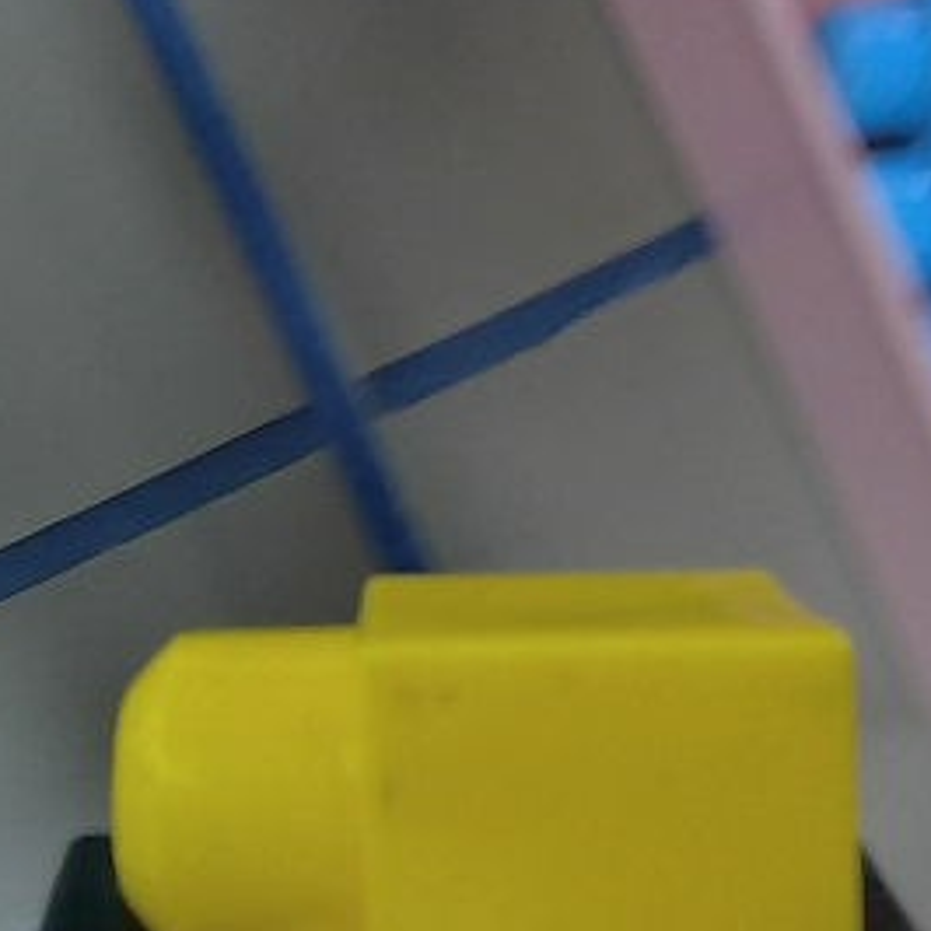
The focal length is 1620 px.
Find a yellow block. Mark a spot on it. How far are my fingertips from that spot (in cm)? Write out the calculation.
Where the fingertips would meet: pixel (481, 901), depth ≈ 16.0 cm
Yellow block: pixel (561, 796), depth ≈ 13.0 cm
Ahead = object depth − fingertip depth = 13.0 − 16.0 = -3.0 cm
Right of the fingertips ≈ 0.4 cm
Down from the fingertips ≈ -1.9 cm
Distance = √(ahead² + right² + down²) = √((-3.0)² + 0.4² + (-1.9)²) = 3.6 cm
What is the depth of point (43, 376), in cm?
34.7
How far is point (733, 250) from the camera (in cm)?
35.2
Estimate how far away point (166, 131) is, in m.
0.348
